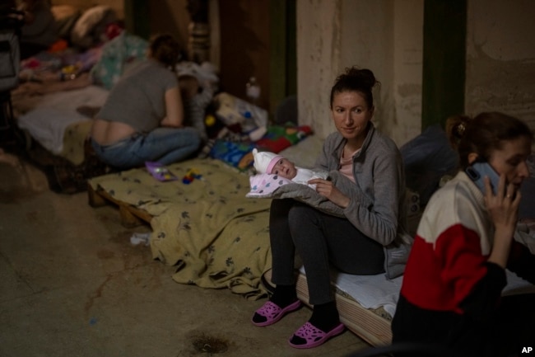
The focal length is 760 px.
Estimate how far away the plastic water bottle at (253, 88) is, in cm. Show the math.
Endpoints: (253, 76), (253, 103)
True span ≈ 24.3 cm
Span in pixels = 103 - 76 = 27 px
Distance from the camera = focal length · true span / span in pixels = 760 · 24.3 / 27 = 684.0 cm
